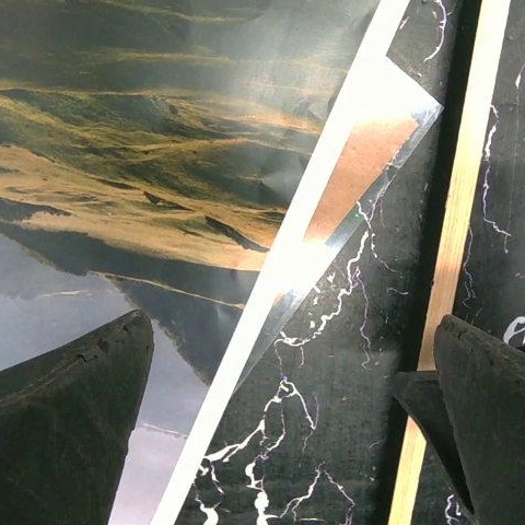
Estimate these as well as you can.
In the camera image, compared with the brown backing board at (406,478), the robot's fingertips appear higher.
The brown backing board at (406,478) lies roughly 19.6 centimeters from the fingertips.
